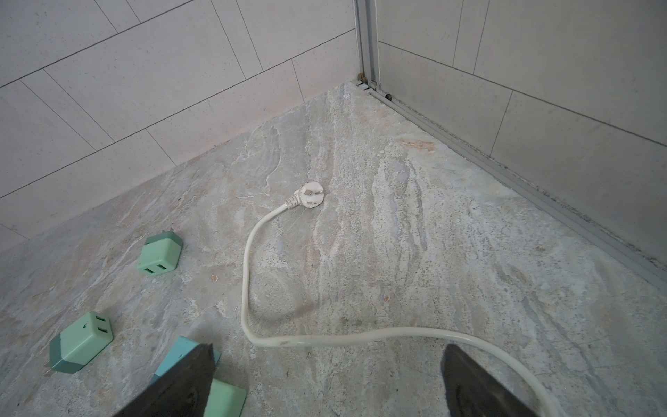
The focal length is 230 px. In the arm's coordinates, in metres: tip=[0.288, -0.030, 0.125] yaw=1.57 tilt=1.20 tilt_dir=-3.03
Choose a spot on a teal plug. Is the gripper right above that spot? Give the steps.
Teal plug: at (161, 251)
Where the gripper would land: (361, 398)
Offset right in the image ≈ -0.233 m
Offset up in the image ≈ 0.152 m
Image right, in the arm's axes = (cos(yaw), sin(yaw)) = (cos(1.57), sin(1.57)) = (0.001, 1.000)
Image up, in the arm's axes = (-sin(yaw), cos(yaw)) = (-1.000, 0.001)
Move = offset right · image right + offset up · image up = -0.233 · (0.001, 1.000) + 0.152 · (-1.000, 0.001) = (-0.152, -0.233) m
Goal = tip + move = (0.288, -0.030) + (-0.152, -0.233) = (0.136, -0.263) m
Distance to move = √((-0.152)² + (-0.233)²) = 0.278 m
Lined up (within 0.02 m)? 0.278 ≥ 0.02, so no
